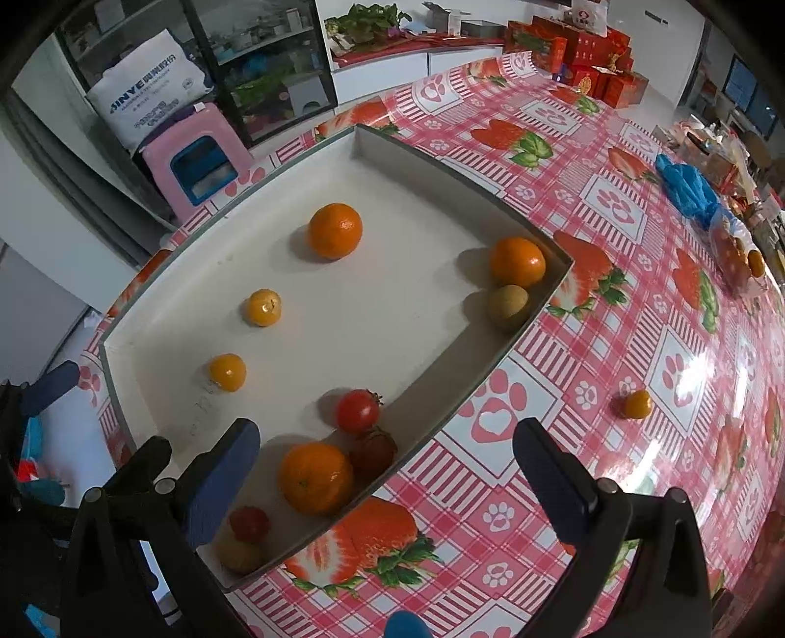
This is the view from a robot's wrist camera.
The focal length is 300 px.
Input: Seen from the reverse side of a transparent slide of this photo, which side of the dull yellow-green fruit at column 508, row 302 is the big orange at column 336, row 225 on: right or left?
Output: right
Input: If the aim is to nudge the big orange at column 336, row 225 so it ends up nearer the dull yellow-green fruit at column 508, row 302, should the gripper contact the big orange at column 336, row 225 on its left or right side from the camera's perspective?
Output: left
